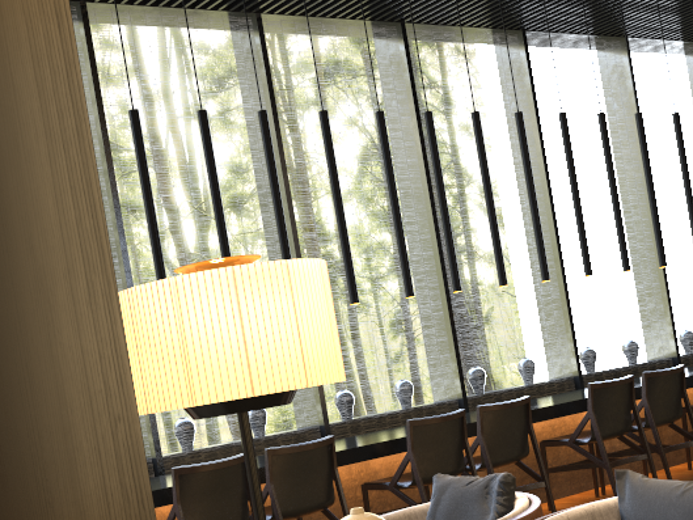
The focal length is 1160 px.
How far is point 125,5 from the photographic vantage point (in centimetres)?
825

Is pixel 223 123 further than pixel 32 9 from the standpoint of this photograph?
Yes

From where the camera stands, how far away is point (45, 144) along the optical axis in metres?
1.69

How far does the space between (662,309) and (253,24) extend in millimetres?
5196

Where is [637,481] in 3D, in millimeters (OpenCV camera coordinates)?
(914, 700, 3704)

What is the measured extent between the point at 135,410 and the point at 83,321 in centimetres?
15

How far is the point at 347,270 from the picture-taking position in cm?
757

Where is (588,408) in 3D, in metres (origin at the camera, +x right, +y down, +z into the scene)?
(1.56, 0.97, 7.65)

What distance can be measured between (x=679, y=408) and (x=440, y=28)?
3.95 meters

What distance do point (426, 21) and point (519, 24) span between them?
3.44ft

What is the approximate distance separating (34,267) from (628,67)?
10.9 metres

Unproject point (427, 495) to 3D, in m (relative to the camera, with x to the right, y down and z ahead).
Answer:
(0.51, 1.46, 7.16)

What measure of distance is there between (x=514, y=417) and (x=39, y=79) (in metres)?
5.74

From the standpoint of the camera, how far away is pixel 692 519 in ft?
11.4

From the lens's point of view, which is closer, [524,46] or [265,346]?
[265,346]

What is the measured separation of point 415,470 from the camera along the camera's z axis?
655 centimetres

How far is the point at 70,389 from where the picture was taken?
1.64 meters

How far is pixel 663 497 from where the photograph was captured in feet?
11.8

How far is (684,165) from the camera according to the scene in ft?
33.3

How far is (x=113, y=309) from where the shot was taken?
1.71 meters

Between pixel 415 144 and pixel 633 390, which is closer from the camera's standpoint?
pixel 633 390

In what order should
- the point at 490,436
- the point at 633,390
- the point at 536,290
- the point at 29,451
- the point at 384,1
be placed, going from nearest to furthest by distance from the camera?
the point at 29,451
the point at 490,436
the point at 633,390
the point at 384,1
the point at 536,290

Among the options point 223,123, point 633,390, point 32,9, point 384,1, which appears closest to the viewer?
point 32,9
